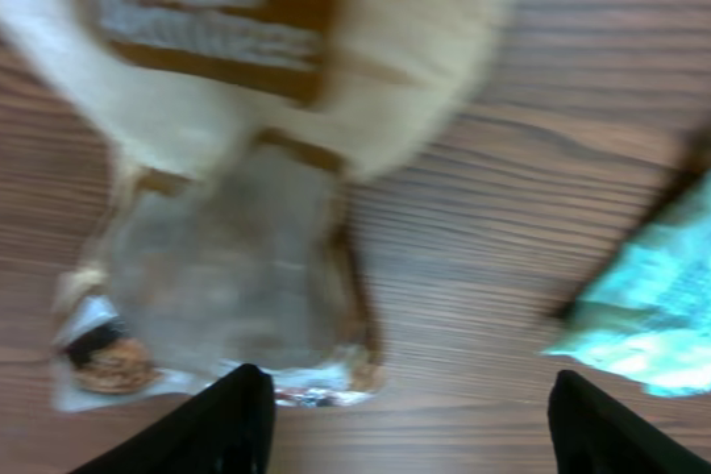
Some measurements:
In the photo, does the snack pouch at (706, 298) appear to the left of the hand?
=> No
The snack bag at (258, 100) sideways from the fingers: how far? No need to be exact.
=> 4 cm left
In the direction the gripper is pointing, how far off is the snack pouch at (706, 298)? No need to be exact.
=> 6 cm
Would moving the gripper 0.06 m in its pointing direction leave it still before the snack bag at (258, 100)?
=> No
